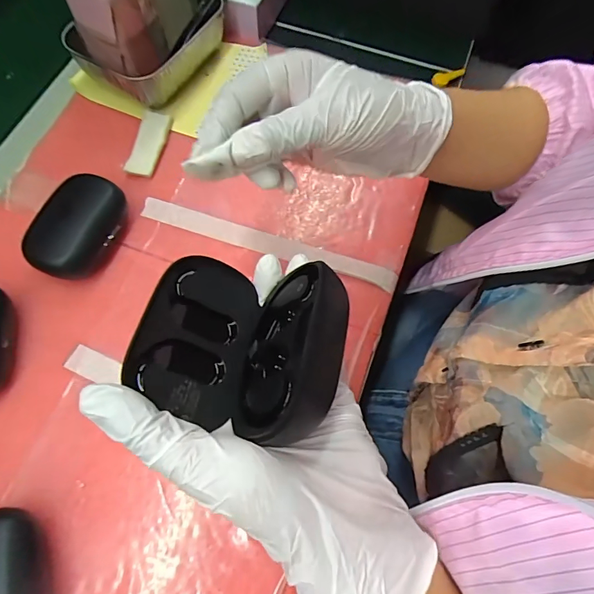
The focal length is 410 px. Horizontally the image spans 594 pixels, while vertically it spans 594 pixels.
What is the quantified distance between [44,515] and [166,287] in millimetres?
185

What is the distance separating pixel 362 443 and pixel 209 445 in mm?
68

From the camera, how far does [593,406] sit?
0.148 meters

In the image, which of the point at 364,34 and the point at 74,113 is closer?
the point at 74,113

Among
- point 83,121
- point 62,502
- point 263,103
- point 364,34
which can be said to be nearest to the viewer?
point 263,103

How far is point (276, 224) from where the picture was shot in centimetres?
34.8

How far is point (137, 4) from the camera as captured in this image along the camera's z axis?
0.320 metres

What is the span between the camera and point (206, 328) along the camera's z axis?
0.700ft

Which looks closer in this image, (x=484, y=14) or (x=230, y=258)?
(x=230, y=258)

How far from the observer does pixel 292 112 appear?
0.696 ft

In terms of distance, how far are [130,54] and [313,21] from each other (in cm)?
19.9

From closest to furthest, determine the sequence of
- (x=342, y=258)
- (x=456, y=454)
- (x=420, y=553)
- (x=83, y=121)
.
1. (x=420, y=553)
2. (x=456, y=454)
3. (x=342, y=258)
4. (x=83, y=121)

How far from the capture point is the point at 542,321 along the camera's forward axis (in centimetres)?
19.8

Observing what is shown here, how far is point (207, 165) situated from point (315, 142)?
0.058 meters

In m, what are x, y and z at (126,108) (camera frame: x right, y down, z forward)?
(-0.161, -0.177, 0.388)

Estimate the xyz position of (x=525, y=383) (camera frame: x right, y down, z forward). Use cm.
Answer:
(9.8, 3.7, 17.7)

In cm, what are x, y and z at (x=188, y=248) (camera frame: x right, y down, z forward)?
(-9.0, -4.0, 34.1)

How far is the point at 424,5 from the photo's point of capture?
1.309 ft

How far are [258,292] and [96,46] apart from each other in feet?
0.916

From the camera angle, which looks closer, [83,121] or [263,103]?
[263,103]

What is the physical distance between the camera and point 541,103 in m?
0.294

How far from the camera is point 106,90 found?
1.265ft

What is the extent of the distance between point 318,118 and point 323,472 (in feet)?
0.552
